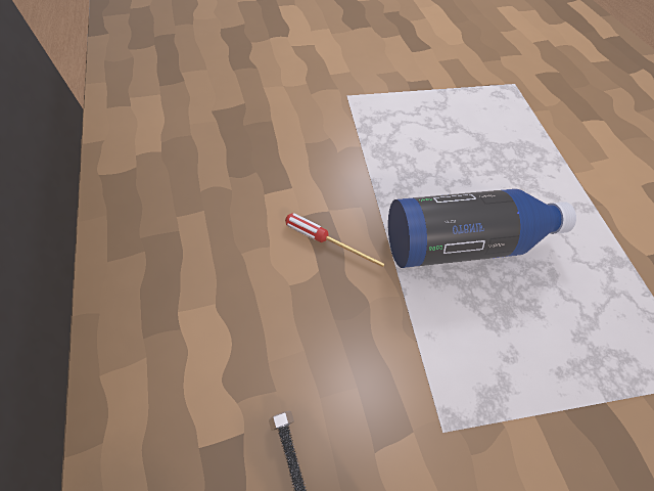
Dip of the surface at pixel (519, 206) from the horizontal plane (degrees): 5 degrees
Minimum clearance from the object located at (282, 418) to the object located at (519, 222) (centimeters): 15.2 centimeters
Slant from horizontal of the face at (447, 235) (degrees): 41 degrees
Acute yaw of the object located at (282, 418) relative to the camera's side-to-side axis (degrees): 70 degrees
